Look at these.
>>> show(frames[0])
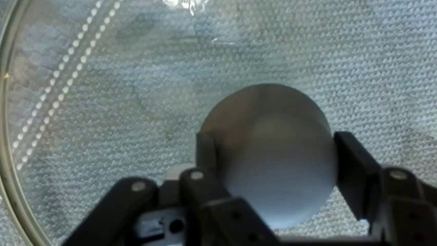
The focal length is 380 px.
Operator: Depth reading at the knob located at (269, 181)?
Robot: approximately 15.0 cm
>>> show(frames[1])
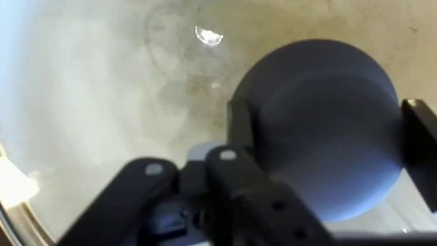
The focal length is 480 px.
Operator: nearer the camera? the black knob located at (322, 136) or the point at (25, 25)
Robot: the black knob located at (322, 136)
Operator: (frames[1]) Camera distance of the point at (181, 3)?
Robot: approximately 25.4 cm
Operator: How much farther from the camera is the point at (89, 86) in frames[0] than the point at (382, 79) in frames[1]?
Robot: 7.3 cm
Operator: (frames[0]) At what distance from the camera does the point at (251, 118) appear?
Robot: approximately 15.9 cm
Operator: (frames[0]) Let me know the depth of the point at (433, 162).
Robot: approximately 29.8 cm
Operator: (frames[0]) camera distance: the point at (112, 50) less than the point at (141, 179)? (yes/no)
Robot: no
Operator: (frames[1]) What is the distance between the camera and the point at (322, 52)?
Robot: approximately 16.2 cm
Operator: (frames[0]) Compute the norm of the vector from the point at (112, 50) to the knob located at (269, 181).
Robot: approximately 14.0 cm
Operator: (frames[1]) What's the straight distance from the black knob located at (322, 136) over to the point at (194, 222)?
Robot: approximately 5.4 cm
